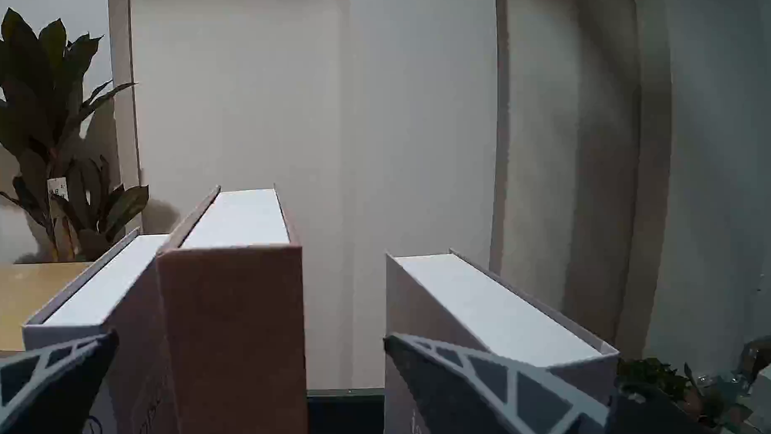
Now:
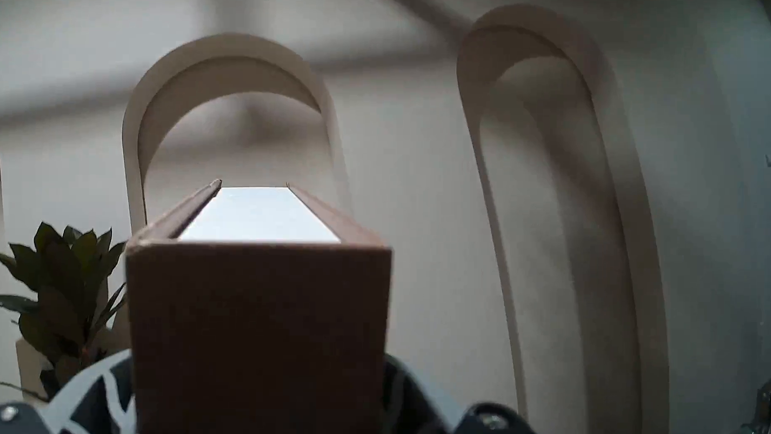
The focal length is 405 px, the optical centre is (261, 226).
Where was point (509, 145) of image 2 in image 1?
[538, 3]
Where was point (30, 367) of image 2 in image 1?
[4, 170]
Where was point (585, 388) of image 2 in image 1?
[565, 277]
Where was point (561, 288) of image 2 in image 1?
[562, 168]
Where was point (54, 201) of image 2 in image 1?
[33, 2]
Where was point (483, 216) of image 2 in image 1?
[493, 67]
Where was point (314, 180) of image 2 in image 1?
[317, 6]
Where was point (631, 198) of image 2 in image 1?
[655, 91]
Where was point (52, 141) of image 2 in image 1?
out of view
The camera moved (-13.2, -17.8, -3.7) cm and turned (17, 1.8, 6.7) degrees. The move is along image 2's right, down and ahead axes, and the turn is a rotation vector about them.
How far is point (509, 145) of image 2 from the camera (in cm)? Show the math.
Same point in image 1: (538, 3)
Lens distortion: too large to triangulate
Depth ~ 167.8 cm
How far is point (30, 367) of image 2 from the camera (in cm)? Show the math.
Same point in image 1: (4, 170)
Lens distortion: too large to triangulate
Depth ~ 138.8 cm
